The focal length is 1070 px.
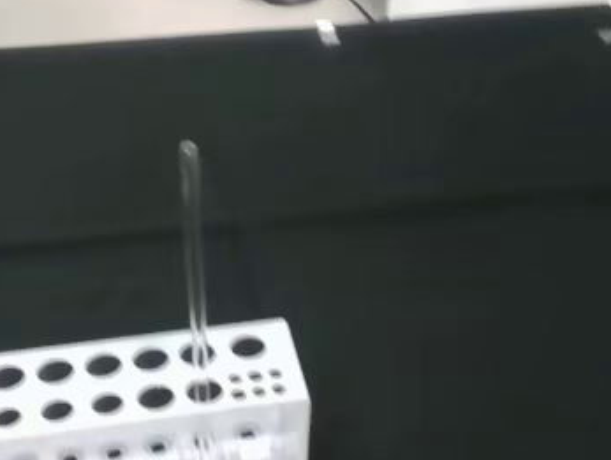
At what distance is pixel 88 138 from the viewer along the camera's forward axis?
0.996m

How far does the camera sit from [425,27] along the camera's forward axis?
1195 mm

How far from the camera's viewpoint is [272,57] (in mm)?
1129

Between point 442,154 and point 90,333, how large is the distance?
382 mm

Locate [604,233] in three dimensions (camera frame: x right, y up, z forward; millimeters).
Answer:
(250, -3, 908)

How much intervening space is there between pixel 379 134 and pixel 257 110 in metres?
0.121

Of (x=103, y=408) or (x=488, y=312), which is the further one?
(x=488, y=312)

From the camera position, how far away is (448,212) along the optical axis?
0.925 m

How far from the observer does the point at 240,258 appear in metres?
0.865

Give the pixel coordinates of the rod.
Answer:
(191, 258)

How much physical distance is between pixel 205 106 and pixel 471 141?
257mm

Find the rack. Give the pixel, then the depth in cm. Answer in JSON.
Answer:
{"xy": [113, 448], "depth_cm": 63.9}

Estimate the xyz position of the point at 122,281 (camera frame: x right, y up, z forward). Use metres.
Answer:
(-0.143, -0.040, 0.837)

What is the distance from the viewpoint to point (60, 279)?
2.745ft

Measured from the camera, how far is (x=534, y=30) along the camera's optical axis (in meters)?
1.196

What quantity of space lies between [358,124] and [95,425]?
0.506m

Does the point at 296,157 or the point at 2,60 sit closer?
the point at 296,157

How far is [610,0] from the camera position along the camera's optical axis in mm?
1279
